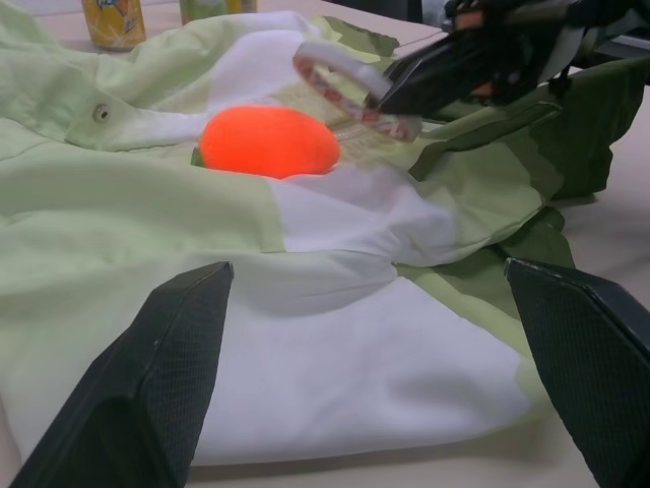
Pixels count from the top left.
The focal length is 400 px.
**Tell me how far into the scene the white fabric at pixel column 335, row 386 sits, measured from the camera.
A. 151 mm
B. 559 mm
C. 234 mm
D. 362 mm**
A

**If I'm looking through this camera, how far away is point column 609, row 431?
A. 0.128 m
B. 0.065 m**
B

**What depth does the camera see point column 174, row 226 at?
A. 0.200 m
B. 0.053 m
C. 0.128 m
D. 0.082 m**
A

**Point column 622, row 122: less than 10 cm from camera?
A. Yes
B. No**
B

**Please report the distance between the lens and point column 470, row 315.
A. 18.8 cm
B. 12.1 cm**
A

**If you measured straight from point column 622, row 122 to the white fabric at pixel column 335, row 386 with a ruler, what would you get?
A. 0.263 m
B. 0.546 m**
A

